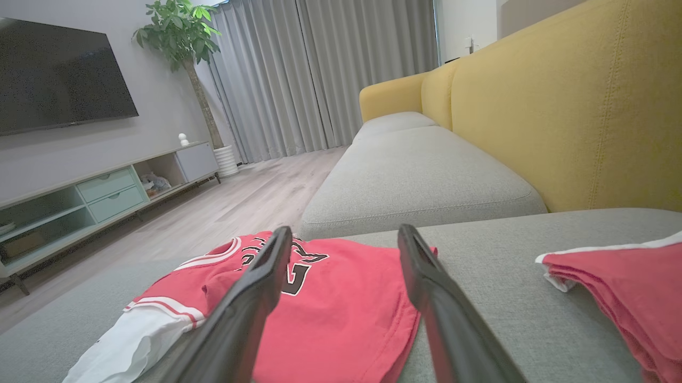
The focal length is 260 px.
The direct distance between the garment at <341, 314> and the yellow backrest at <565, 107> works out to 552 millimetres.
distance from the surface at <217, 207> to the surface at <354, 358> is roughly 2145 millimetres
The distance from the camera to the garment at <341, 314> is 254 millimetres.
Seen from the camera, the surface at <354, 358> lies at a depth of 207 millimetres.
